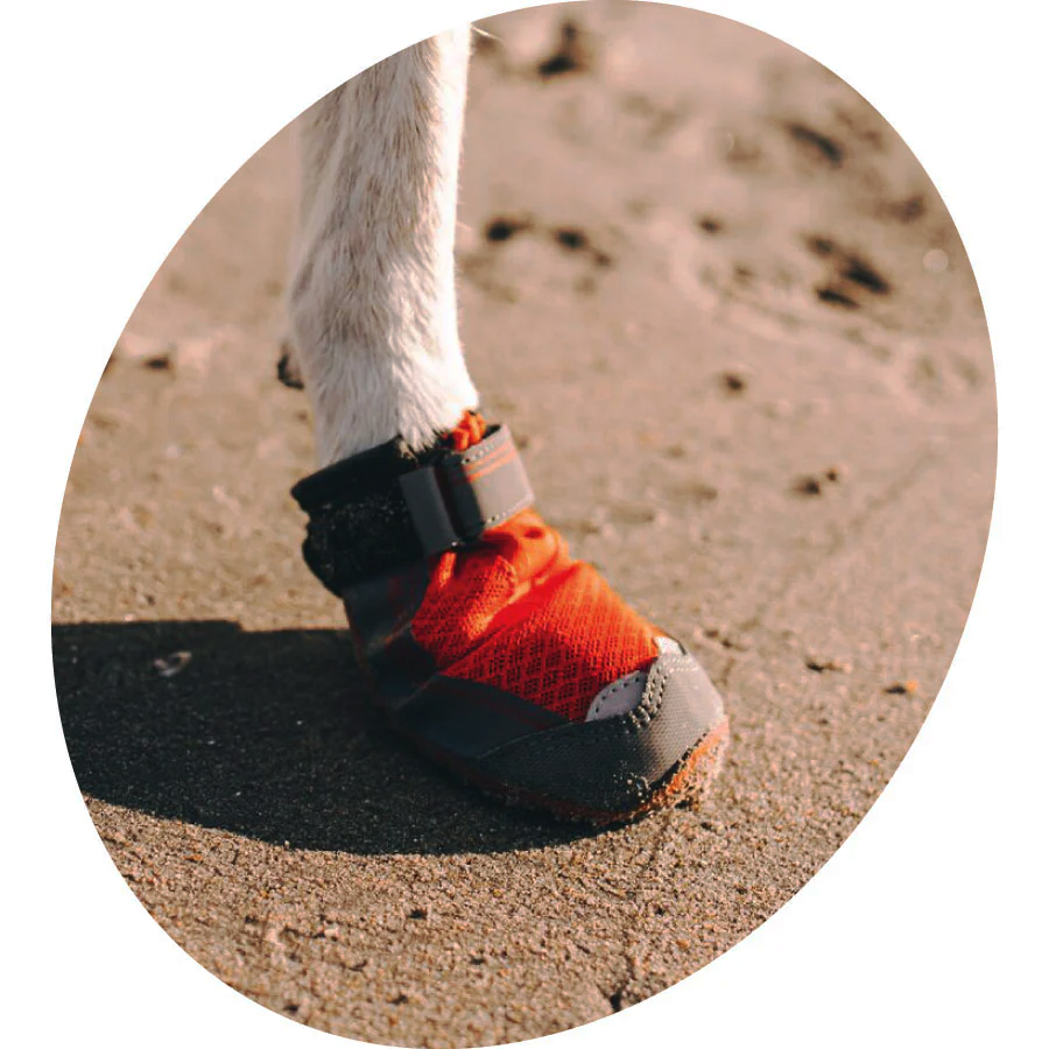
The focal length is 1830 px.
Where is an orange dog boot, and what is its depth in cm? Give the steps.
Location: (506, 633)
Endpoints: (335, 465), (681, 801)
Apparent size = √((681 − 335)² + (801 − 465)²) = 482 px
Physical size ≈ 11.5 cm
Depth = focal length × physical size / apparent size = 1830 × 11.5 / 482 = 43.7 cm
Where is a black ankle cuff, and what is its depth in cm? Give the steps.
Location: (406, 505)
Endpoints: (305, 537), (522, 467)
Apparent size = √((522 − 305)² + (537 − 467)²) = 228 px
Physical size ≈ 5.5 cm
Depth = focal length × physical size / apparent size = 1830 × 5.5 / 228 = 44.1 cm
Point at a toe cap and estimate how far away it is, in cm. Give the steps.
Location: (618, 740)
Endpoints: (508, 787), (716, 691)
Apparent size = √((716 − 508)² + (787 − 691)²) = 229 px
Physical size ≈ 5.2 cm
Depth = focal length × physical size / apparent size = 1830 × 5.2 / 229 = 41.6 cm
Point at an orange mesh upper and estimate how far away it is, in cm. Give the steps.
Location: (528, 613)
Endpoints: (451, 550), (612, 681)
Apparent size = √((612 − 451)² + (681 − 550)²) = 208 px
Physical size ≈ 4.9 cm
Depth = focal length × physical size / apparent size = 1830 × 4.9 / 208 = 43.1 cm
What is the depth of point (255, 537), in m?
0.541
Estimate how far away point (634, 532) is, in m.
0.563
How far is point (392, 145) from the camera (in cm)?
42.9
